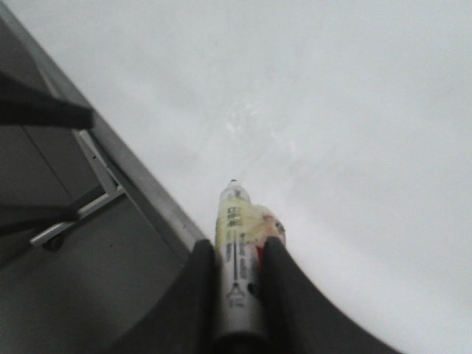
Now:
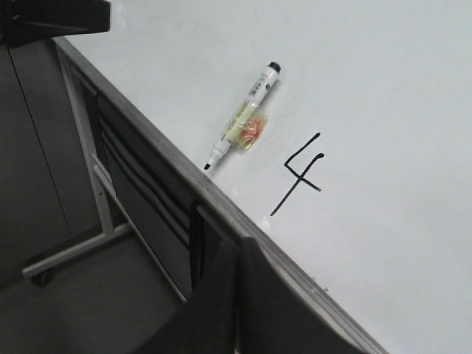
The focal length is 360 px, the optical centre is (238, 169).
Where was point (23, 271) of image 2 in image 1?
[32, 241]
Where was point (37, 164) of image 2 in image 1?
[16, 138]
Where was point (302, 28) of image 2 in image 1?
out of view
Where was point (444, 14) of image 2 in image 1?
out of view
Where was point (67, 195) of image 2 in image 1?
[58, 164]
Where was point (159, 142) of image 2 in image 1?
[122, 152]
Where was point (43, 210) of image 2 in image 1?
[37, 182]
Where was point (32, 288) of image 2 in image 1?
[46, 254]
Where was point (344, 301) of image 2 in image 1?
out of view
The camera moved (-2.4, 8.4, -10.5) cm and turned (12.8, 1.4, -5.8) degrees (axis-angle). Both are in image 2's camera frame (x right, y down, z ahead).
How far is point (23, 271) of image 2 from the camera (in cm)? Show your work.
Match in image 1: (32, 241)
Lens distortion: small
With the camera's turn undone = (32, 241) rotated by (-12.8, -1.4, 5.8) degrees = (-5, 307)
Disparity in y = 307 − 271 = 36 px
Pixels from centre = 307 − 169 = 138 px
Depth = (focal length × move down − pixels from centre × move ahead) / disparity = (360 × 8.4 − 138 × (-10.5)) / 36 = (3024 − (-1449)) / 36 = 4473 / 36 = 124.2 cm
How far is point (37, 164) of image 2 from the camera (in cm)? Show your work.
Match in image 1: (16, 138)
Lens distortion: small
With the camera's turn undone = (16, 138) rotated by (-12.8, -1.4, 5.8) degrees = (4, 196)
Disparity in x = 4 − 37 = -33 px
Pixels from centre = 4 − 238 = -234 px
Depth = (focal length × move right − pixels from centre × move ahead) / disparity = (360 × (-2.4) − (-234) × (-10.5)) / (-33) = (-864 − 2457) / (-33) = -3321 / (-33) = 100.6 cm
